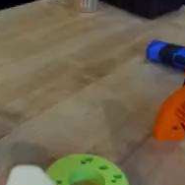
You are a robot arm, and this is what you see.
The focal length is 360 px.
Query: In terms of distance to the camera, which is greater: point (76, 18) or point (30, 146)?
Result: Point (76, 18).
Query: I want to know how far point (137, 162) is from the camera.
Result: Around 42.9 cm.
Query: How distant is point (157, 126) from point (30, 146)?
Result: Around 16.8 cm.
Query: Determine whether point (138, 3) or point (145, 169) is closer to the camera.
Result: Point (145, 169).
Query: Please compute the straight-line distance between point (137, 162) and point (69, 139).
Result: Around 9.1 cm.
Query: Guess how far point (157, 126) is from the lens.
Result: Around 47.1 cm.
Query: Can you tell how far point (69, 139) is from the camera?
Result: Around 45.3 cm.
